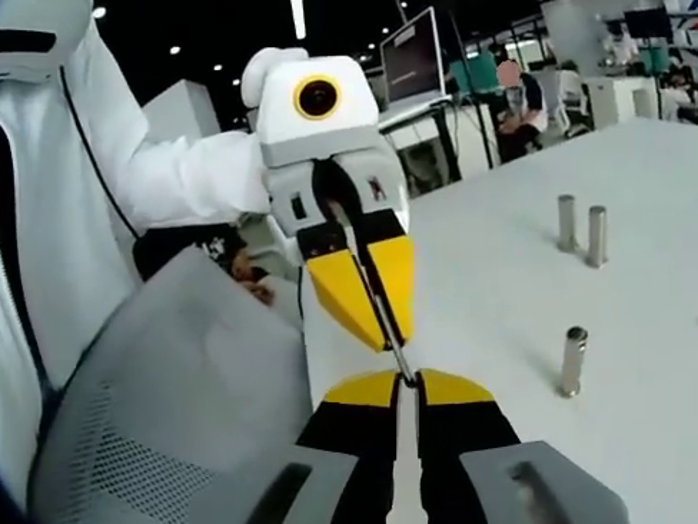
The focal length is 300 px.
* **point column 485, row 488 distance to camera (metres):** 0.04
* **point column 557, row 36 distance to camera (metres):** 3.24
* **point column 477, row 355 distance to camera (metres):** 0.23
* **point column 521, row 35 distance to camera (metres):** 3.63
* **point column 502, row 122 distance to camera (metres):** 2.05
